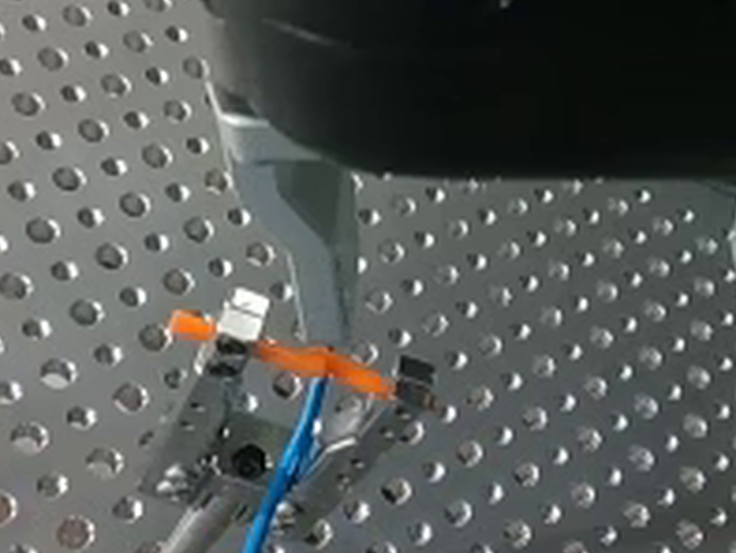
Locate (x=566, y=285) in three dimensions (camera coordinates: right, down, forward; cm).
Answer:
(6.9, 0.3, 39.3)

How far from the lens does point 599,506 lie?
355 millimetres

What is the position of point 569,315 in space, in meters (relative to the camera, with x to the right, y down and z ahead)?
(0.070, 0.014, 0.388)

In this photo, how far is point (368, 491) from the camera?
33.2 cm

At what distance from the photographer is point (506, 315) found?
379 millimetres

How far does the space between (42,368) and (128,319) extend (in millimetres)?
28

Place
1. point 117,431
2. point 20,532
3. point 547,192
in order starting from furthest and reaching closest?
point 547,192 → point 117,431 → point 20,532

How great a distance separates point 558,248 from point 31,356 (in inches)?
7.16

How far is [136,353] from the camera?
32.8cm

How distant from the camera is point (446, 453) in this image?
0.346 metres

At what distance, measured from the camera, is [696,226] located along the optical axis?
43.0 cm

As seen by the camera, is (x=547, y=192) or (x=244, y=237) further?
(x=547, y=192)

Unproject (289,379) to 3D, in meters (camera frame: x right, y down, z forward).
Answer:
(-0.023, 0.031, 0.343)

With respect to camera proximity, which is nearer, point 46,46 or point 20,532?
point 20,532

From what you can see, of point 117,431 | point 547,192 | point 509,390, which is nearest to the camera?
point 117,431

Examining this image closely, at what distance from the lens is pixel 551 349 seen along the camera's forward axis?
37.8 cm

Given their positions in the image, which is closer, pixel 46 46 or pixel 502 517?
pixel 502 517

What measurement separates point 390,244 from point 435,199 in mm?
29

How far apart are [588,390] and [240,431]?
21.2cm

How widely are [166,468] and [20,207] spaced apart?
0.171m

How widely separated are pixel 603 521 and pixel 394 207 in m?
0.124

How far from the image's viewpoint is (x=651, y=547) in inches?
13.95

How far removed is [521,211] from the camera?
15.93 inches
